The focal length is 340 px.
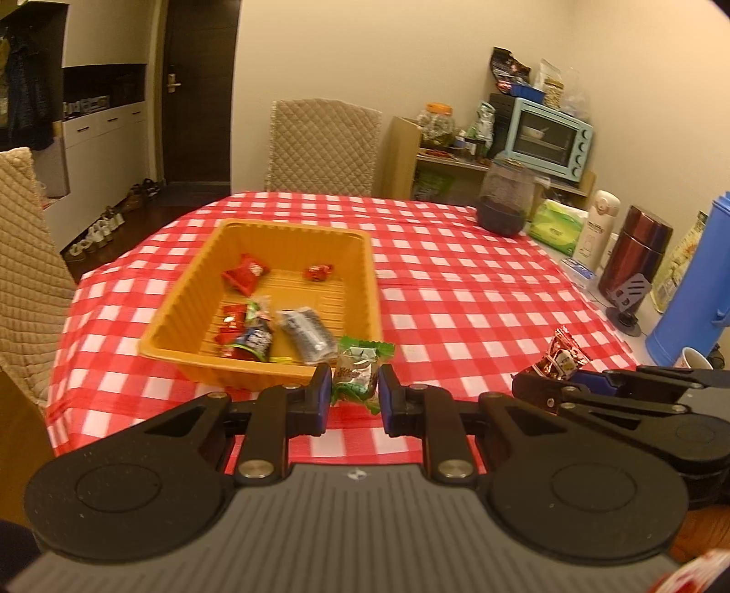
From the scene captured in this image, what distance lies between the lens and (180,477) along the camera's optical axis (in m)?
0.05

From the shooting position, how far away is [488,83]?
1326 millimetres

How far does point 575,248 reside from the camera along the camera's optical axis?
0.65 m

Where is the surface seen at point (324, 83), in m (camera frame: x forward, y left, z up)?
(1.294, 0.138, 0.894)

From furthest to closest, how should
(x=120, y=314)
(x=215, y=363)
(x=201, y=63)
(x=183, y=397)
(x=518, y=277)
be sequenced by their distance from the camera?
(x=201, y=63), (x=518, y=277), (x=120, y=314), (x=183, y=397), (x=215, y=363)

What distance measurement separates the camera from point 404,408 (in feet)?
0.32

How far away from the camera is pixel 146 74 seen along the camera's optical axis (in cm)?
217.3

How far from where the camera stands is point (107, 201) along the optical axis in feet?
6.72

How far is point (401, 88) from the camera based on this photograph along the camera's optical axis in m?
1.33

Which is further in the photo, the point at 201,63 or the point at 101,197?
the point at 201,63

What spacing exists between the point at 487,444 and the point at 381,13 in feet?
5.36

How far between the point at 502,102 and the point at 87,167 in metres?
2.55

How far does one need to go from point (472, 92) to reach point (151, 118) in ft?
8.91

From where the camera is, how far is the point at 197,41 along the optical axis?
2222mm

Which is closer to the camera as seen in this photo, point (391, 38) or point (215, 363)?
point (215, 363)

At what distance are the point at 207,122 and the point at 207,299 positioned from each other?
299.4 centimetres

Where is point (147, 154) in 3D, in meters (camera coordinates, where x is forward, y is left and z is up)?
(2.567, 1.949, 1.243)

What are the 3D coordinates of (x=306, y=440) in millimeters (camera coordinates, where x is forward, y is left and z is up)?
(269, 42, -132)

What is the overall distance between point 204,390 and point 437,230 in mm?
536

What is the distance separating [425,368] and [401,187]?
105.9cm

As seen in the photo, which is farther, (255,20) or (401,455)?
(255,20)

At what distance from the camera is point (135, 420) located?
246 millimetres

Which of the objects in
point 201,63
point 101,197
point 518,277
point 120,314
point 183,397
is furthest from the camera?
point 201,63
